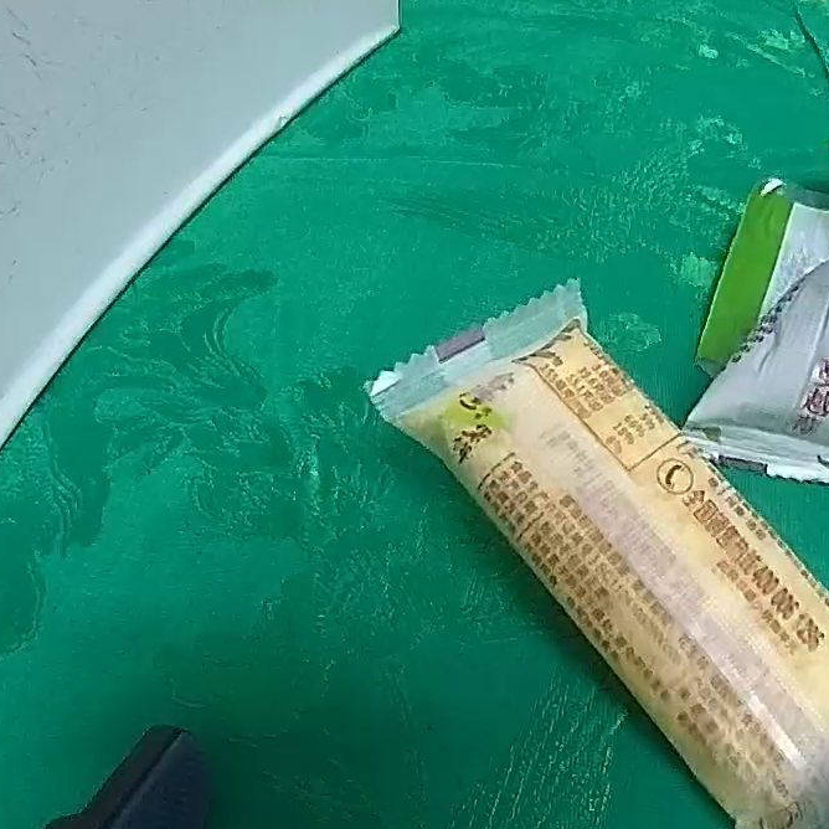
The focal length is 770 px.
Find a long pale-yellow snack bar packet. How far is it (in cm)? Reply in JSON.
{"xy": [644, 569], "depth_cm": 11.7}
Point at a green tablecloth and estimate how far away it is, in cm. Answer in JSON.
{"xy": [396, 184], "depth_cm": 21.3}
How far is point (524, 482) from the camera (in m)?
0.12
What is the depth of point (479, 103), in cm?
25.1
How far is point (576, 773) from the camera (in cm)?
11.4
